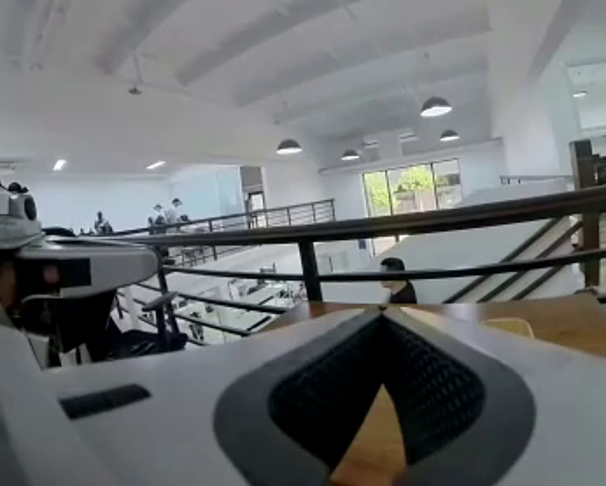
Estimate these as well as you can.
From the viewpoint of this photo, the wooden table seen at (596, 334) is 360 mm away.
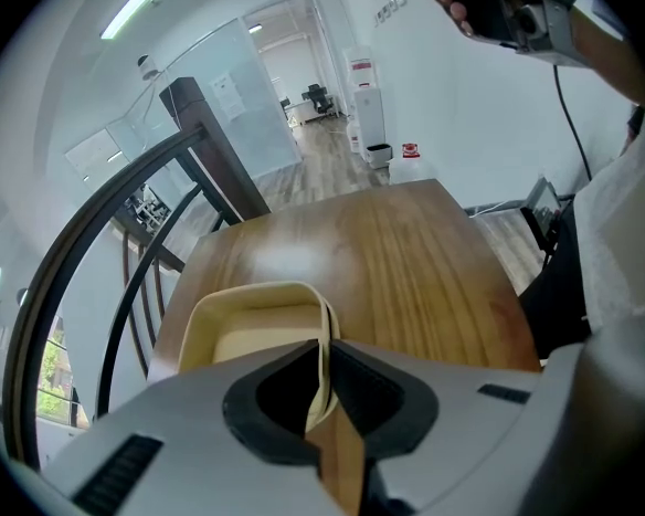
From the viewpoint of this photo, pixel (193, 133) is 563 mm away.
